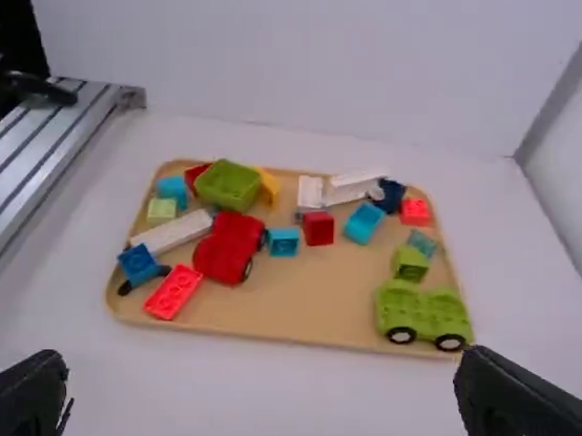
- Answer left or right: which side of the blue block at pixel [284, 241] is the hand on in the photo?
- left
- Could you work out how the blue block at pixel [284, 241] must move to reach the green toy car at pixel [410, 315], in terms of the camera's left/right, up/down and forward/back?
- 12.2cm right; 7.1cm down; 6.3cm back
